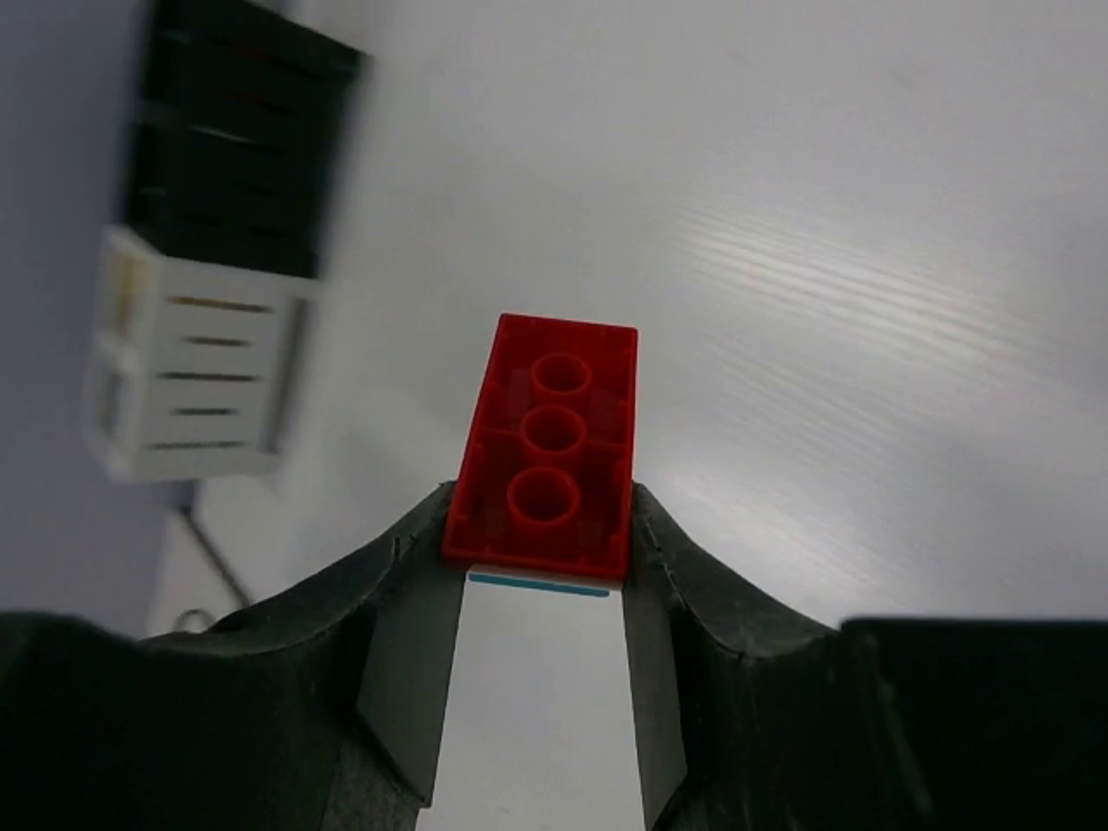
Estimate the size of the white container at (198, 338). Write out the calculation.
Real size ≈ 18.6 cm
Edges: (160, 478), (211, 263)
Apparent size = √((211 - 160)² + (478 - 263)²) = 221 px
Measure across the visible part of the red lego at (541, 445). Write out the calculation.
Real size ≈ 3.2 cm
Edges: (470, 438), (632, 454)
Apparent size = √((632 - 470)² + (454 - 438)²) = 163 px
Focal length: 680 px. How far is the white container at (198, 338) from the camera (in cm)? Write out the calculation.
Distance from the camera = focal length · real size / apparent size = 680 · 18.6 / 221 = 57.2 cm
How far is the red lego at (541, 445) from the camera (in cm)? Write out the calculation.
Distance from the camera = focal length · real size / apparent size = 680 · 3.2 / 163 = 13.3 cm
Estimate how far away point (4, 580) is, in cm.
70.6
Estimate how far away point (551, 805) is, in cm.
40.3
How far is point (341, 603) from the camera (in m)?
0.082
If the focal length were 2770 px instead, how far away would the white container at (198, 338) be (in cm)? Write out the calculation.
Distance from the camera = focal length · real size / apparent size = 2770 · 18.6 / 221 = 233.1 cm
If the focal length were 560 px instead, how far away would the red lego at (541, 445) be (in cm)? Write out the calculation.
Distance from the camera = focal length · real size / apparent size = 560 · 3.2 / 163 = 11.0 cm
